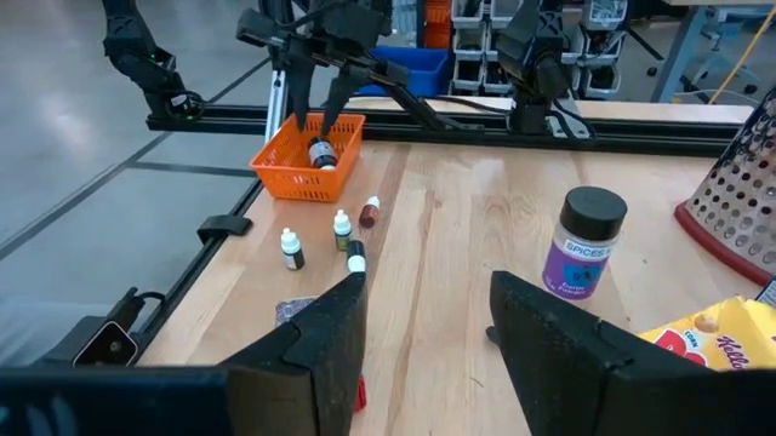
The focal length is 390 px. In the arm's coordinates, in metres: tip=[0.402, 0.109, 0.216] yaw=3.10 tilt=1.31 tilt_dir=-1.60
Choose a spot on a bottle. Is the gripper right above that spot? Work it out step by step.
Bottle: pixel (323, 154)
Spot straight below the gripper: below the image
Gap right in the image ≈ -0.111 m
Gap up in the image ≈ 0.404 m
Image right, in the arm's axes = (cos(yaw), sin(yaw)) = (cos(3.10), sin(3.10)) = (-0.999, 0.042)
Image up, in the arm's axes = (-sin(yaw), cos(yaw)) = (-0.042, -0.999)
Move = gap right × image right + gap up × image up = -0.111 × (-0.999, 0.042) + 0.404 × (-0.042, -0.999) = (0.094, -0.408) m
Goal = tip + move = (0.402, 0.109) + (0.094, -0.408) = (0.496, -0.299) m
Distance to move = √(0.094² + (-0.408)²) = 0.419 m
Lined up (within 0.02 m)? 0.419 ≥ 0.02, so no
